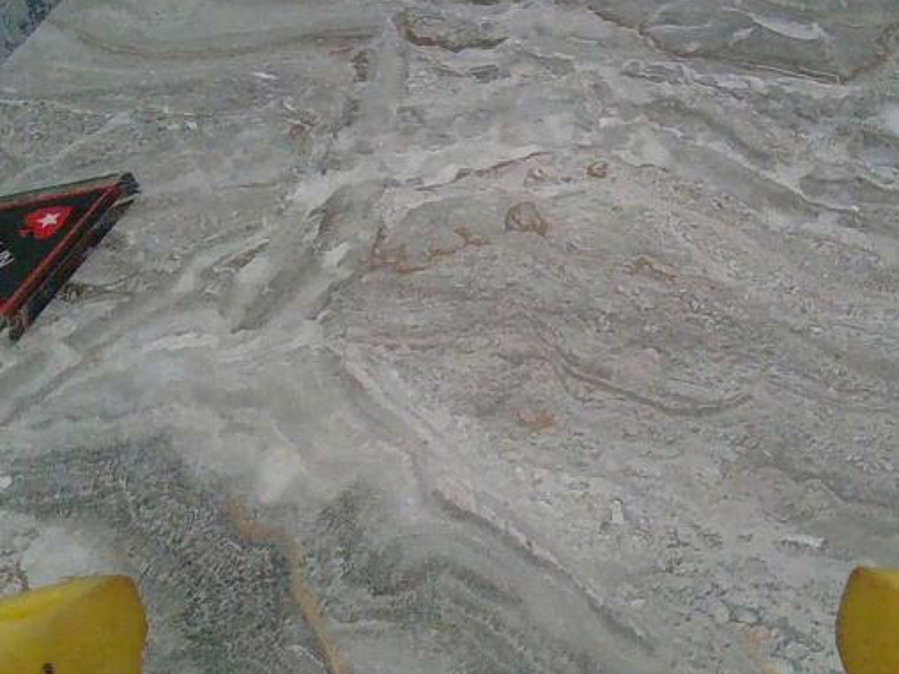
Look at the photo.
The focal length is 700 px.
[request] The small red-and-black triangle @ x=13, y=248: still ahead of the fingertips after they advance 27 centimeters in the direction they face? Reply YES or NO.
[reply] NO.
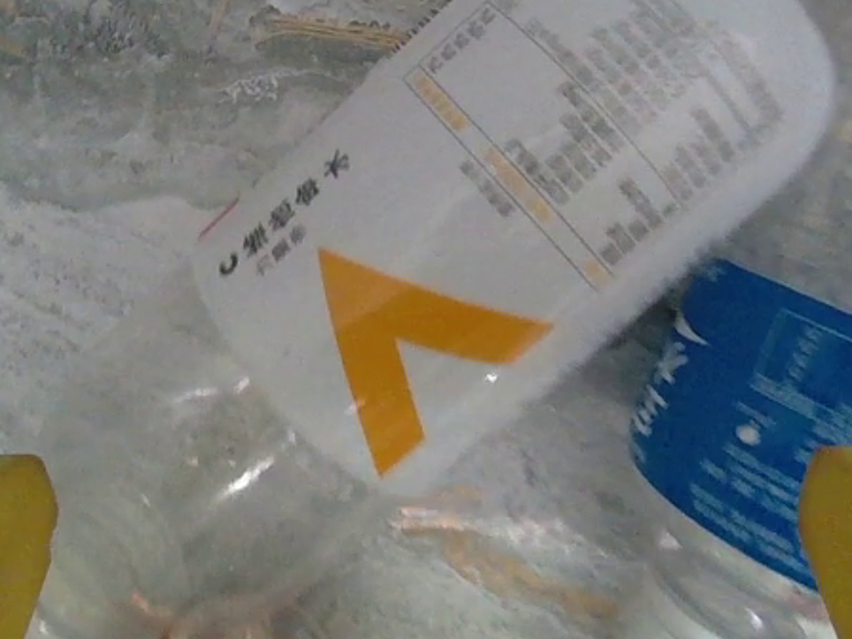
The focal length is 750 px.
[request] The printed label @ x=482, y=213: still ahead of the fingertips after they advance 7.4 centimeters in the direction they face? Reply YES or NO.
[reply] NO.
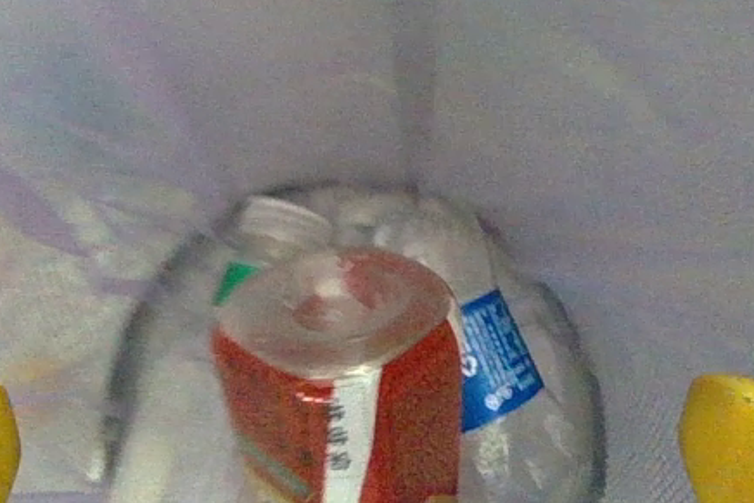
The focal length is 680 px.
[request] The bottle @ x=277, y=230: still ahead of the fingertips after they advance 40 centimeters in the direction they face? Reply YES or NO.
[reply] NO.
